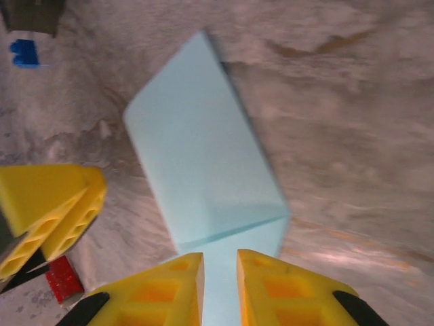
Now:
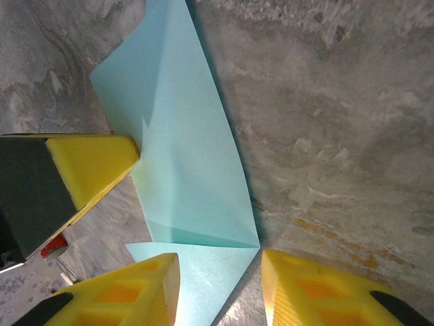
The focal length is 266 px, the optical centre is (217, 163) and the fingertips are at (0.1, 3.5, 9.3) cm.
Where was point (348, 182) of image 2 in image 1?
[379, 194]
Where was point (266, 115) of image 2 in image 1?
[305, 146]
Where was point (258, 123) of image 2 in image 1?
[299, 153]
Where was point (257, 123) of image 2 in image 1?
[298, 153]
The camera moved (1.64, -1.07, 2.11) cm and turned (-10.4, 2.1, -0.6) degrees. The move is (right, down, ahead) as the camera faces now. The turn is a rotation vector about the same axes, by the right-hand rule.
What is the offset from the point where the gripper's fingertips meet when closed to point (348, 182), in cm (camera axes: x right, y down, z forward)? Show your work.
Same point in image 1: (379, 194)
Lens distortion: small
Corrected for the turn = (379, 194) rotated by (10.4, -2.1, 0.6) degrees = (365, 147)
Disparity in y = 147 - 182 = -35 px
Pixels from centre = 147 - 163 = -16 px
Depth = (focal length * move down - pixels from centre * move ahead) / disparity = (266 * (-1.07) - (-16) * 2.11) / (-35) = (-284.62 - (-33.76)) / (-35) = -250.86 / (-35) = 7.2 cm
Right of the camera = (x - centre x) * depth / focal length = (348 - 217) * 7.2 / 266 = 3.5 cm
Down from the camera = (y - centre y) * depth / focal length = (182 - 163) * 7.2 / 266 = 0.5 cm
Offset = (right, down, depth) - fingertips = (3.5, 0.5, 7.2) - (0.1, 3.5, 9.3) = (3.4, -3.0, -2.1) cm
Between the fingers? no
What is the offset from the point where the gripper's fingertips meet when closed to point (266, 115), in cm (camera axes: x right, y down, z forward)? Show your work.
Same point in image 1: (305, 146)
Lens distortion: small
Corrected for the turn = (305, 146) rotated by (10.4, -2.1, 0.6) degrees = (297, 98)
Disparity in x = 297 - 266 = 31 px
Pixels from centre = 297 - 217 = 80 px
Depth = (focal length * move right - pixels from centre * move ahead) / disparity = (266 * 1.64 - 80 * 2.11) / 31 = (436.24 - 168.8) / 31 = 267.44 / 31 = 8.6 cm
Right of the camera = (x - centre x) * depth / focal length = (266 - 217) * 8.6 / 266 = 1.6 cm
Down from the camera = (y - centre y) * depth / focal length = (115 - 163) * 8.6 / 266 = -1.6 cm
Offset = (right, down, depth) - fingertips = (1.6, -1.6, 8.6) - (0.1, 3.5, 9.3) = (1.5, -5.1, -0.7) cm
Between the fingers? no
